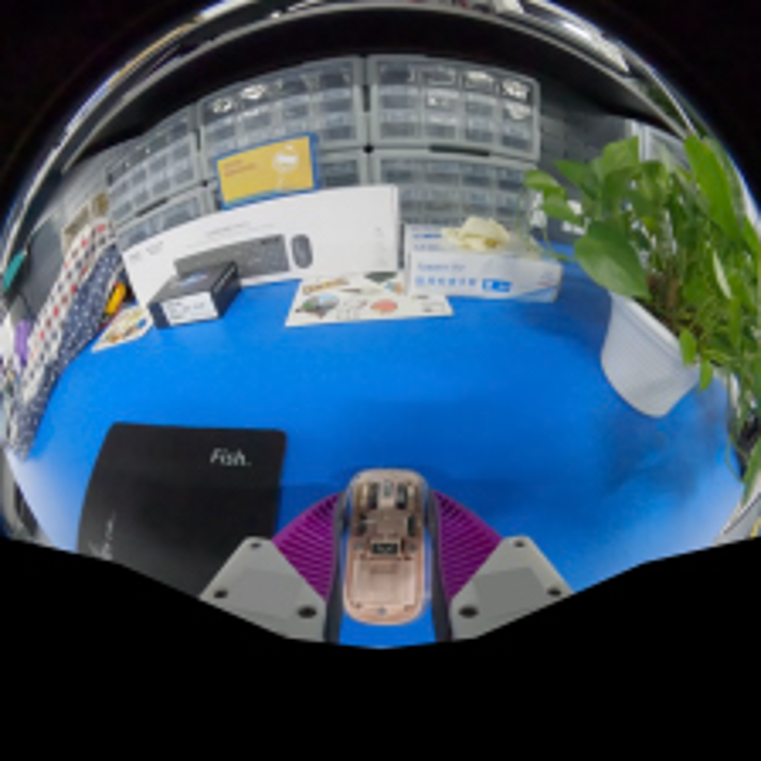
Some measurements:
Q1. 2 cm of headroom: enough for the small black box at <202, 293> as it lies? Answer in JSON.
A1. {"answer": false}

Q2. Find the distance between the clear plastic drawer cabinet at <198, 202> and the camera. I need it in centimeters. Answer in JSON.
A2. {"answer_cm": 38.4}

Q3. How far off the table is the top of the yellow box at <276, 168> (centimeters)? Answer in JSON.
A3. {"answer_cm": 22.3}

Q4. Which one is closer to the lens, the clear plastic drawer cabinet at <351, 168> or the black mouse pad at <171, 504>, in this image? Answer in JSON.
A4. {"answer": "black mouse pad"}

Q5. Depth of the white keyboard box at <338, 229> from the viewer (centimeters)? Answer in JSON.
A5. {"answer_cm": 39.3}

